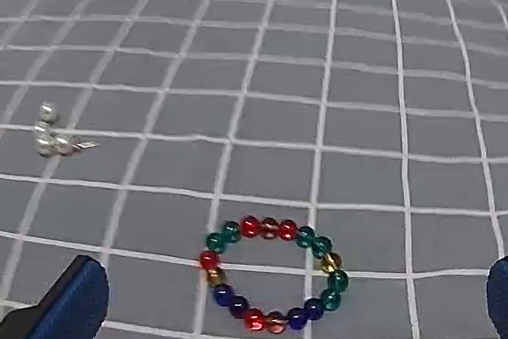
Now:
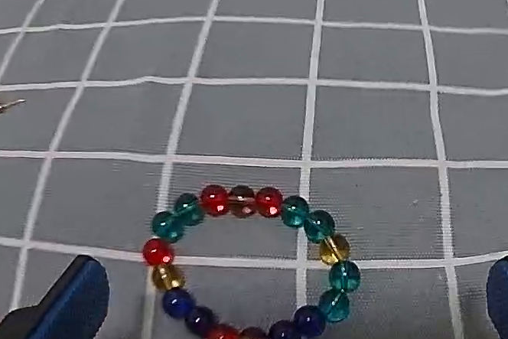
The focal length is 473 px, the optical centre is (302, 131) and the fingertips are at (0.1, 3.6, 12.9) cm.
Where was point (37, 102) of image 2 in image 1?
[109, 146]
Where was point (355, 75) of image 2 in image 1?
[350, 144]
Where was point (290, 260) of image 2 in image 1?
[300, 269]
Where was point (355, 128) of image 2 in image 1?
[348, 182]
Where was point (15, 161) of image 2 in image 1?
[94, 189]
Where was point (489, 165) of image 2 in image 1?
[442, 212]
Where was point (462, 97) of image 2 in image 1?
[426, 163]
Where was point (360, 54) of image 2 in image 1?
[354, 129]
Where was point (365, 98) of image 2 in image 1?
[356, 161]
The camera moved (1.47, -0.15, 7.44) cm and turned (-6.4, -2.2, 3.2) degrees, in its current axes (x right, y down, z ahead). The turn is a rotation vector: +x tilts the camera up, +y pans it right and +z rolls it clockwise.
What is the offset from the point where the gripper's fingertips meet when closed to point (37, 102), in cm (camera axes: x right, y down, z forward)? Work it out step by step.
In image 1: (109, 146)
Lens distortion: too large to triangulate
Depth by eye ≈ 18.0 cm
Right of the camera ≈ -11.4 cm
Down from the camera ≈ -1.2 cm
From the fingertips = (right, down, depth) − fingertips = (-11.4, -1.2, 18.0) − (0.1, 3.6, 12.9) = (-11.5, -4.8, 5.1) cm
Between the fingers? no
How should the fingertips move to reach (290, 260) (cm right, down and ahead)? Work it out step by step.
In image 1: (300, 269)
Lens distortion: small
Corrected for the turn = (300, 269) rotated by (6.4, 2.2, -3.2) degrees = (324, 213)
Disparity in y = 213 − 260 = -47 px
Pixels from centre = 213 − 131 = 82 px
Depth = (focal length × move down − pixels from centre × move ahead) ÷ disparity = (473 × (-0.15) − 82 × 7.44) ÷ (-47) = (-70.95 − 610.08) ÷ (-47) = -681.03 ÷ (-47) = 14.5 cm
Right of the camera = (x − centre x) × depth ÷ focal length = (290 − 302) × 14.5 ÷ 473 = -0.4 cm
Down from the camera = (y − centre y) × depth ÷ focal length = (260 − 131) × 14.5 ÷ 473 = 4.0 cm
From the fingertips = (right, down, depth) − fingertips = (-0.4, 4.0, 14.5) − (0.1, 3.6, 12.9) = (-0.5, 0.4, 1.6) cm
Between the fingers? maybe
